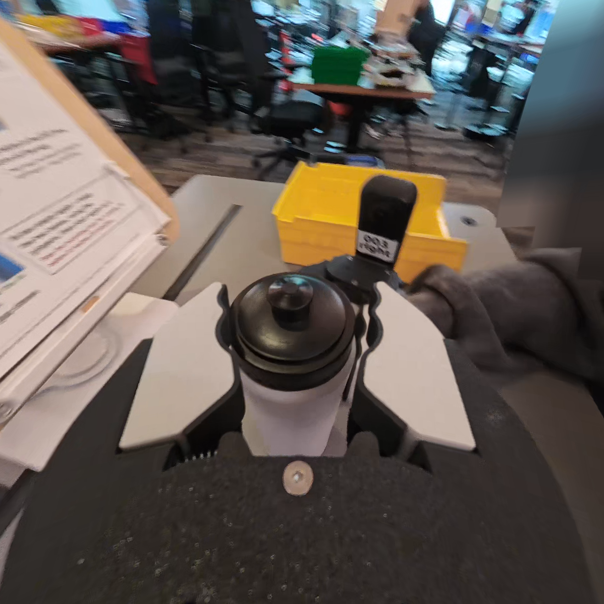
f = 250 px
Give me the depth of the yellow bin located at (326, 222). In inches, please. 14.6
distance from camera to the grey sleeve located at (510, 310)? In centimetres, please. 31.3
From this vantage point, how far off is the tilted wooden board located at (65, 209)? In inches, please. 8.9
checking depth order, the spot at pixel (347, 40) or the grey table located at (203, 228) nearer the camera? grey table located at (203, 228)
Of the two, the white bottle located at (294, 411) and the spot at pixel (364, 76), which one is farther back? spot at pixel (364, 76)
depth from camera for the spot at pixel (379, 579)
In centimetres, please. 3.8
